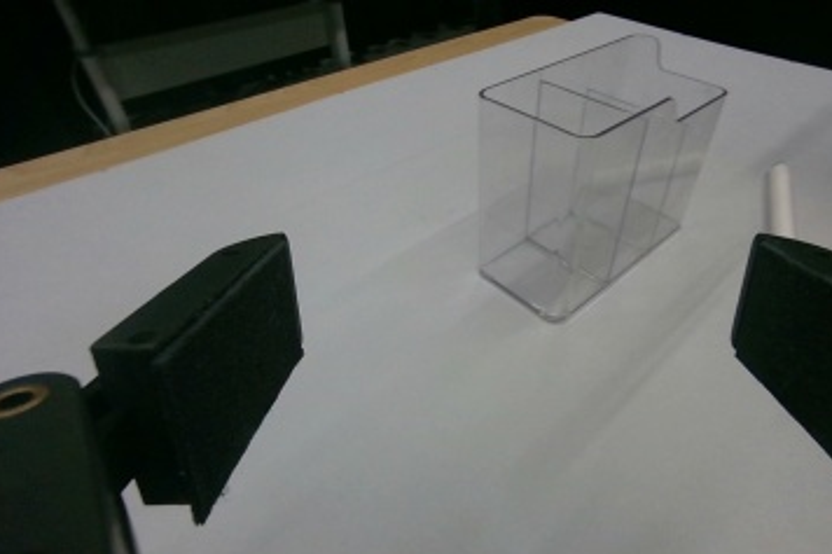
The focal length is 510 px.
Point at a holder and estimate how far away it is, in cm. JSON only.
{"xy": [594, 176], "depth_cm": 20.4}
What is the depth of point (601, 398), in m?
0.224
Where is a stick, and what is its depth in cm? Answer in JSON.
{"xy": [779, 197], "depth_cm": 33.0}
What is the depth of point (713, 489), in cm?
19.3
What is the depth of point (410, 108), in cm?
45.6
